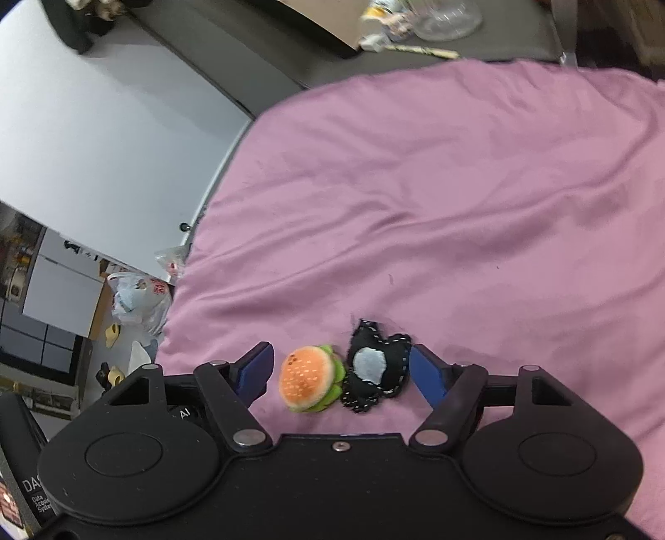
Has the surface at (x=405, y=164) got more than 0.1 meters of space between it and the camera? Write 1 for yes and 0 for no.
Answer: 1
